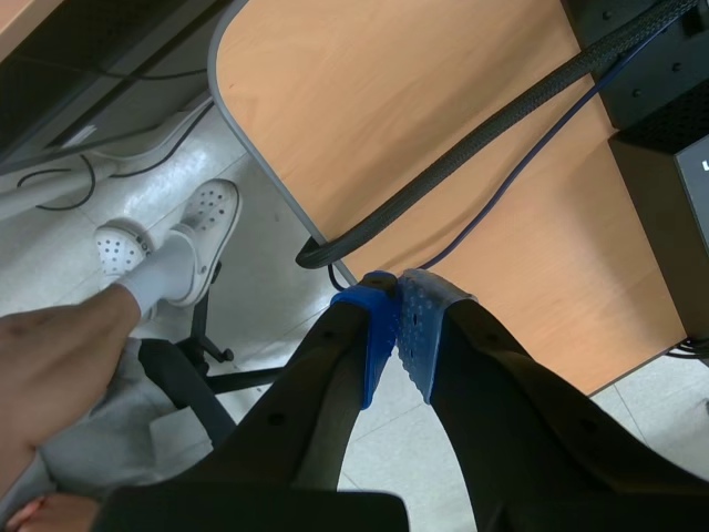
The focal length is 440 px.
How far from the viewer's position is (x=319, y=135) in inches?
13.29

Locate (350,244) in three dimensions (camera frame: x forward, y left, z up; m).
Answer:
(0.354, 0.006, 0.024)

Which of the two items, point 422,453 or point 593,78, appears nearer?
point 593,78

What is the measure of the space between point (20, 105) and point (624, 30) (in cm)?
55.2

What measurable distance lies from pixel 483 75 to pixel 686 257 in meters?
0.208

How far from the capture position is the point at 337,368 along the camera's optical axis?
8.3 cm

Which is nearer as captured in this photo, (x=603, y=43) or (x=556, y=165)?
(x=603, y=43)

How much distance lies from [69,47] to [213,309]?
92.0cm

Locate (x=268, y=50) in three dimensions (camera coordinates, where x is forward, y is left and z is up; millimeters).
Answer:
(312, 65, 162)

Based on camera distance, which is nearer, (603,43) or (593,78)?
(603,43)

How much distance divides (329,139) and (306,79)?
0.046m

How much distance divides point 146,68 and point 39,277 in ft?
3.074

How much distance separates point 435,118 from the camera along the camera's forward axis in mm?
334

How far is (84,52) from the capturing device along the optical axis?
17.31 inches

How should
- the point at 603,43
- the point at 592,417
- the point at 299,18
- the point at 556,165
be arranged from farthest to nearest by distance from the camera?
the point at 556,165, the point at 299,18, the point at 603,43, the point at 592,417

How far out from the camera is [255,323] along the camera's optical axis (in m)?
1.282

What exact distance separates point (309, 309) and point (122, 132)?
2.173 feet

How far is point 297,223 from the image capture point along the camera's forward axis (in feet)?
3.814

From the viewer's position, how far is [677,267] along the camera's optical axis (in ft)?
1.156

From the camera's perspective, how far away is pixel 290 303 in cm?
125.6

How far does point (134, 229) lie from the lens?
1150 millimetres

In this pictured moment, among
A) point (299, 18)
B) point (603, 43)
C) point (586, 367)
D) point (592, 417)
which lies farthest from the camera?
point (586, 367)

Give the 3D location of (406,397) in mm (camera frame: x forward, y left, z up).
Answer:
(1346, -148, -380)
